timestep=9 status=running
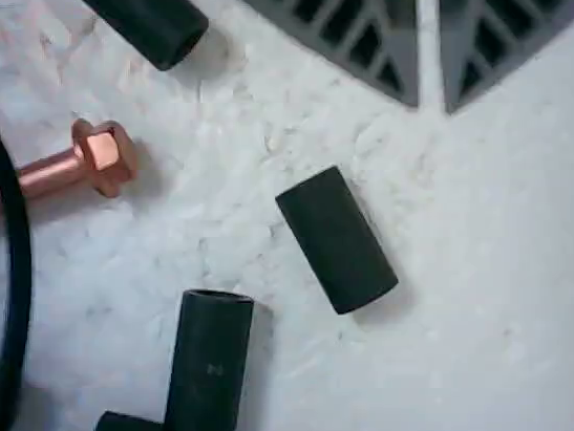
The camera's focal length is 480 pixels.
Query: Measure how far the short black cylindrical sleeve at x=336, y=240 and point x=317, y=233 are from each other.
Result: About 1.0 centimeters
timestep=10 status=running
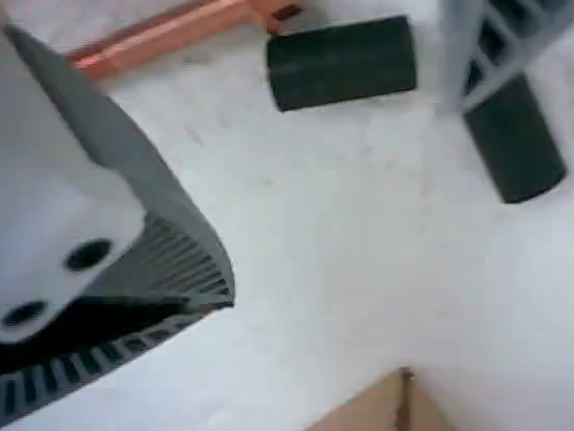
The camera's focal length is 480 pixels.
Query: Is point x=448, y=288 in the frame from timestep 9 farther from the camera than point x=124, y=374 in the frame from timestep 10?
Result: Yes
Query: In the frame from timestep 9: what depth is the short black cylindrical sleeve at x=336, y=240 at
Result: About 22.6 centimeters
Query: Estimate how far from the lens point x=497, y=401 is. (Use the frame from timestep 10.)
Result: About 23.7 centimeters
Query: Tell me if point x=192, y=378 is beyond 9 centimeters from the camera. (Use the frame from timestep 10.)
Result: Yes
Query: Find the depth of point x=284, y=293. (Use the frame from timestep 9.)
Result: About 25.1 centimeters
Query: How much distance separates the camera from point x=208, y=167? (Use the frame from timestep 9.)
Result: About 24.4 centimeters
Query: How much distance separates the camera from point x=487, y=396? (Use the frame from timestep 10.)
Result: About 23.7 centimeters
